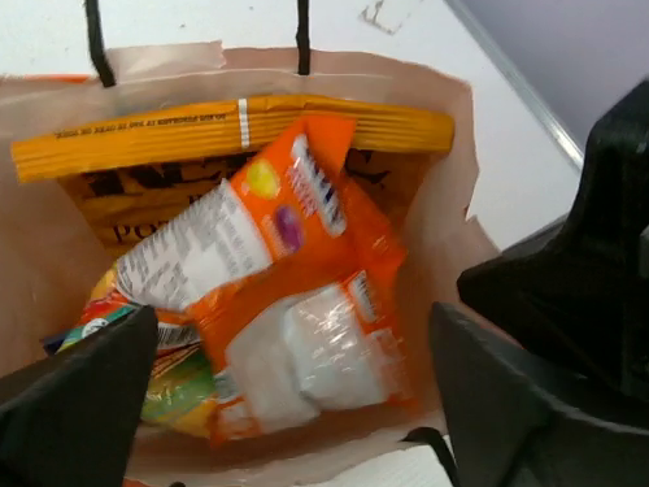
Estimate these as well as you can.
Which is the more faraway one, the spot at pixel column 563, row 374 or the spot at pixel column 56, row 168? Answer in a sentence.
The spot at pixel column 56, row 168 is farther.
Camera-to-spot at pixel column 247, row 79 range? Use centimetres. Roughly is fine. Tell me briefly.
20 cm from the camera.
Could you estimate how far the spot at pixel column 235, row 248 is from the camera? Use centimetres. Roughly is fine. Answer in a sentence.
The camera is 19 cm from the spot at pixel column 235, row 248.
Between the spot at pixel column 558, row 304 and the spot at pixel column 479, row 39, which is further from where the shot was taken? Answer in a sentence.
I think the spot at pixel column 479, row 39.
